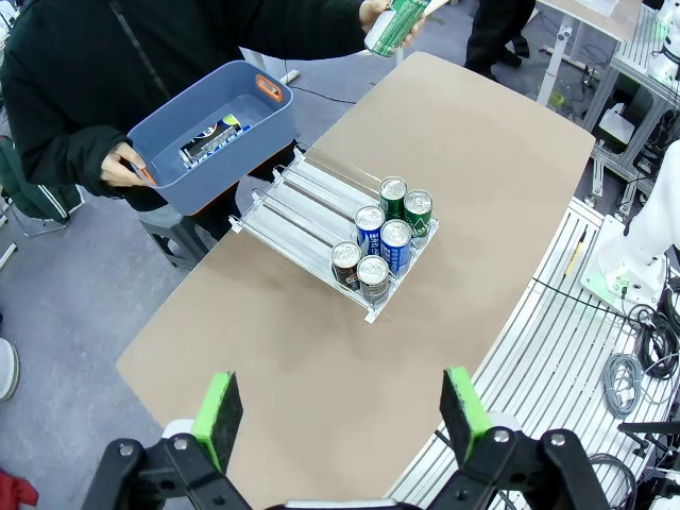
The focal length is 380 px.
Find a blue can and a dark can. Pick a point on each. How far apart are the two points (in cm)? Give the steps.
Blue can: at (395, 233), depth ≈ 62.7 cm
Dark can: at (345, 255), depth ≈ 64.1 cm
Offset in the image plane ≈ 9.0 cm
Depth offset = 64.1 - 62.7 = 1.4 cm
Straight-line distance = sqrt(offset in the image plane^2 + depth offset^2) = sqrt(9.0^2 + 1.4^2) = 9.1 cm
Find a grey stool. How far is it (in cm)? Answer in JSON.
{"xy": [166, 225], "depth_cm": 144.8}
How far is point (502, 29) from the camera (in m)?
1.661
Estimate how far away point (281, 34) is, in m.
0.686
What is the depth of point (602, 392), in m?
0.705
